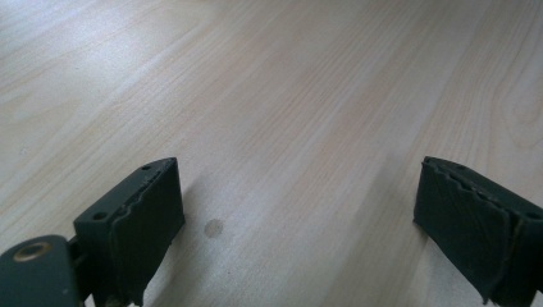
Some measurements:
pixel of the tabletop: x=288, y=96
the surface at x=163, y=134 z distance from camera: 115mm.
